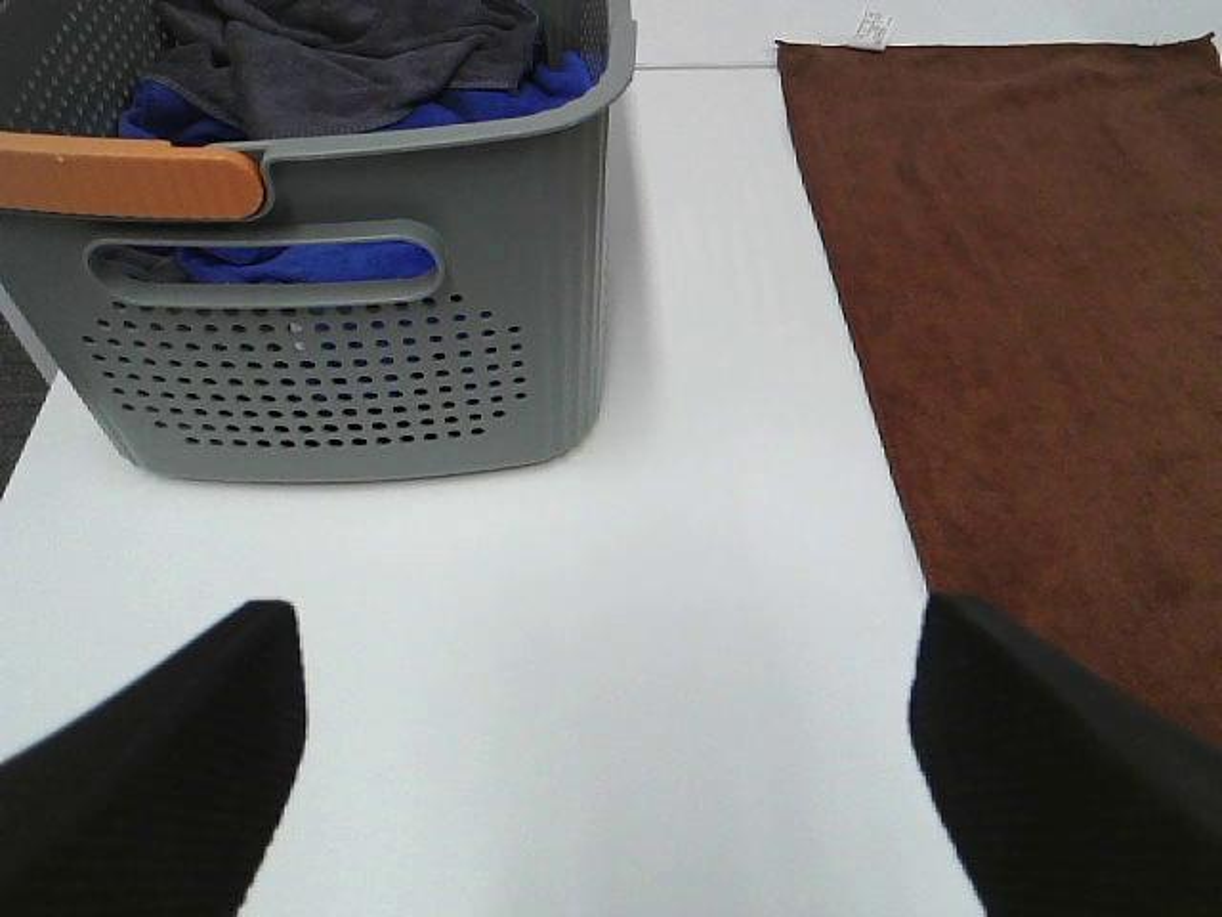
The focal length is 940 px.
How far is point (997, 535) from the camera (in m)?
0.431
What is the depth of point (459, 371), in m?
0.388
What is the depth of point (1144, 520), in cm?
43.7
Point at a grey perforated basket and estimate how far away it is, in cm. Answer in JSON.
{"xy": [464, 367], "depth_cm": 38.7}
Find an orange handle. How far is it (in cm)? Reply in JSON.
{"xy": [90, 176], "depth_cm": 29.6}
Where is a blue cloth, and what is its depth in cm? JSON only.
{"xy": [159, 115], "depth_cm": 49.8}
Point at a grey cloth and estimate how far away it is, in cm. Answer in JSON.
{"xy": [277, 67], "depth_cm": 52.6}
